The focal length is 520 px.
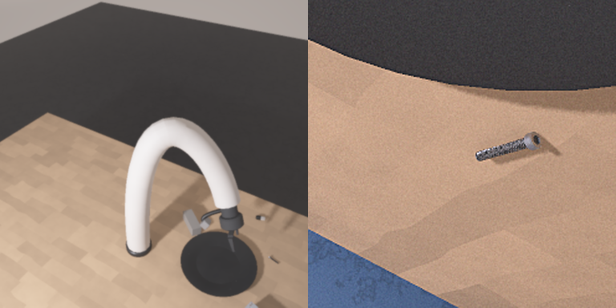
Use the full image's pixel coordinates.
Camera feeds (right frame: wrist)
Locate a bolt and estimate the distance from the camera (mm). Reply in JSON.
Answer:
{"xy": [524, 142], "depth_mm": 245}

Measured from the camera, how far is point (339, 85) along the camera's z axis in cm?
25.7

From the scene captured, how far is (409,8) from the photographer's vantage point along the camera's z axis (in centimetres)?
18.3

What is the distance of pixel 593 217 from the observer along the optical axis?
299mm

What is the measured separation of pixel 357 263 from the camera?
0.575m

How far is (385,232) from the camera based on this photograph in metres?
0.416

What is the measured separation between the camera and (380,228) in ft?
1.347
